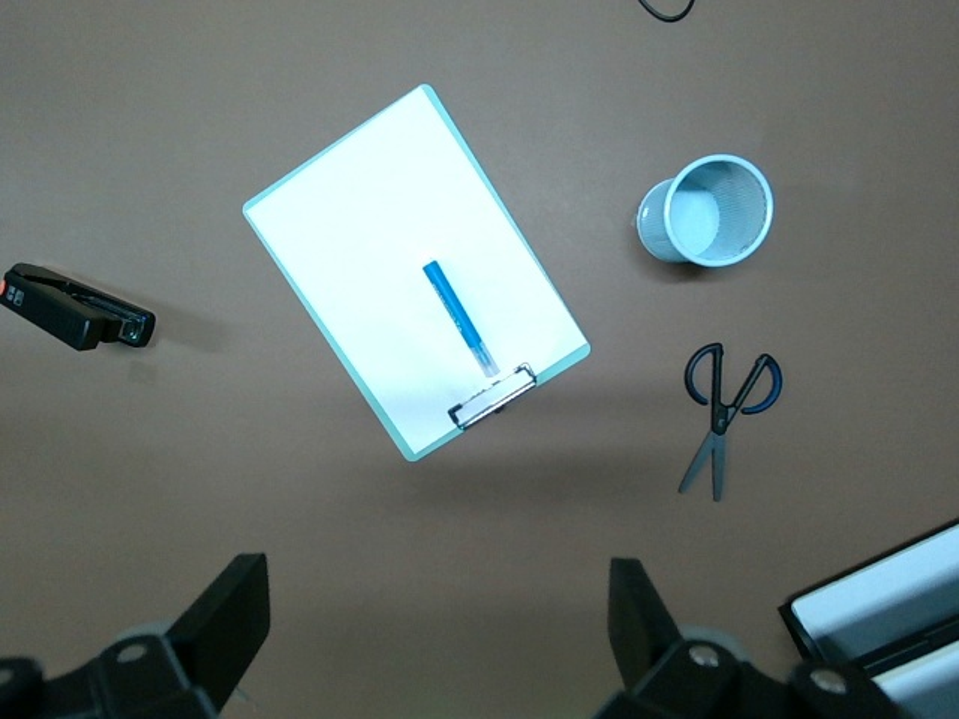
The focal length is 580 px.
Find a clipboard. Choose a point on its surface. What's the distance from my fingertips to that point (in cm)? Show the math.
Where the fingertips would meet: at (444, 573), depth ~ 16.4 cm
Clipboard: at (345, 196), depth ~ 56.9 cm
Forward = object depth - fingertip depth = 56.9 - 16.4 = 40.5 cm
Right of the fingertips ~ -12.5 cm
Down from the fingertips ~ -22.2 cm
Straight-line distance = sqrt(forward**2 + right**2 + down**2) = sqrt(40.5**2 + (-12.5)**2 + (-22.2)**2) = 47.8 cm
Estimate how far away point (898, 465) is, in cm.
59.2
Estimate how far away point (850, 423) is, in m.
0.588
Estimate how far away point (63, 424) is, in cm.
60.4
